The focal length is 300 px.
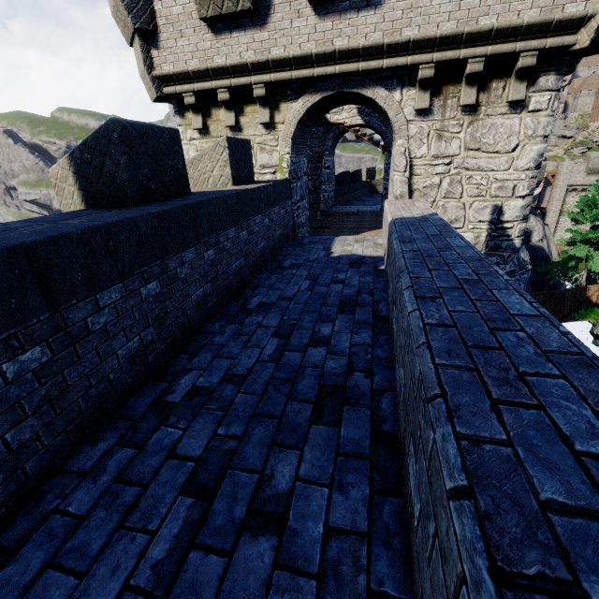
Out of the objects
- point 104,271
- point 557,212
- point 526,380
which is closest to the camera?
point 526,380

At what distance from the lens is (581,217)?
72.9 feet

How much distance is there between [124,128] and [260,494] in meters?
4.18

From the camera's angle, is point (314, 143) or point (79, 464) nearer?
point (79, 464)

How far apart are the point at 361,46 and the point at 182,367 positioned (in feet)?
25.2

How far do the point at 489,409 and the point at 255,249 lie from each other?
5.39 m

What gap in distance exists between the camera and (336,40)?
267 inches

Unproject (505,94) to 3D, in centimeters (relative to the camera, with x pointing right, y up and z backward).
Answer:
(474, 470, -688)

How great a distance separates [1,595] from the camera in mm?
1650

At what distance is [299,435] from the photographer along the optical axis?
99.6 inches

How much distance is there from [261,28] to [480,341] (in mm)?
8598

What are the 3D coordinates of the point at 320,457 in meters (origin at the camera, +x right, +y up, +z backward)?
(0.16, -1.23, -2.34)

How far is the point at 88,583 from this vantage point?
1689mm

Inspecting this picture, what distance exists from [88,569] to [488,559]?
2.17 meters

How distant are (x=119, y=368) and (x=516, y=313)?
3.45 metres

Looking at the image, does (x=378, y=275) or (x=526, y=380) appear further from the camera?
(x=378, y=275)

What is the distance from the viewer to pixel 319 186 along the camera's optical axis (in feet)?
53.2

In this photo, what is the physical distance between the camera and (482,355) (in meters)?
1.72

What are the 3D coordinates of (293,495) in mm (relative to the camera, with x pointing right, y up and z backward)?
(-42, -1353, -2066)

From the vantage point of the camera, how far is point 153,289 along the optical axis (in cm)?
334

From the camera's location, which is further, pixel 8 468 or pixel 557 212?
pixel 557 212

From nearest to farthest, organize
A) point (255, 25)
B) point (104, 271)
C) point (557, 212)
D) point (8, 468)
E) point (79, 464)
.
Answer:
point (8, 468), point (79, 464), point (104, 271), point (255, 25), point (557, 212)

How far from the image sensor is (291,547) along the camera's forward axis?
1.80 meters
